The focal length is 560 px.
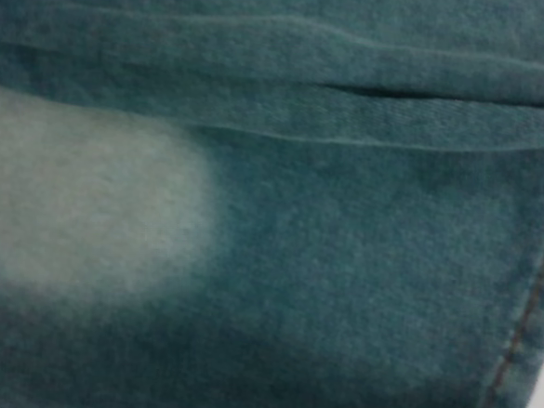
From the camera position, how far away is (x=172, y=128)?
0.203 metres

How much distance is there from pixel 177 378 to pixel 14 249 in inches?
2.81

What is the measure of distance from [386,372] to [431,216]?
0.056 meters

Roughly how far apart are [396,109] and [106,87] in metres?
0.097

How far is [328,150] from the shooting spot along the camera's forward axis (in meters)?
0.203

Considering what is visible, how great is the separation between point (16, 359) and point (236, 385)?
0.074 metres

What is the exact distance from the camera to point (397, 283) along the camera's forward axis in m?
0.196

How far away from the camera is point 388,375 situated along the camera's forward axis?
0.191 metres

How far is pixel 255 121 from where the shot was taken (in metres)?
0.185

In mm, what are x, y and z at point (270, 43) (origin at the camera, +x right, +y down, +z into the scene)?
(-1, -51, 179)

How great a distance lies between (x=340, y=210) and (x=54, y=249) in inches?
3.95

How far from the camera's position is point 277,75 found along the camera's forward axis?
0.179 m

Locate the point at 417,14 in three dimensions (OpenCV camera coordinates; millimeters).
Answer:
(54, -70, 210)

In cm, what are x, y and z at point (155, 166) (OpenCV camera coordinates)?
(-4.1, -1.3, 20.1)

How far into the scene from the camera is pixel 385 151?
204mm

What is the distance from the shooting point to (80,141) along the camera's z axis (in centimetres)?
20.2

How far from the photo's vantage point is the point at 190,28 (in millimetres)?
178

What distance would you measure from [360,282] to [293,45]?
0.083 metres
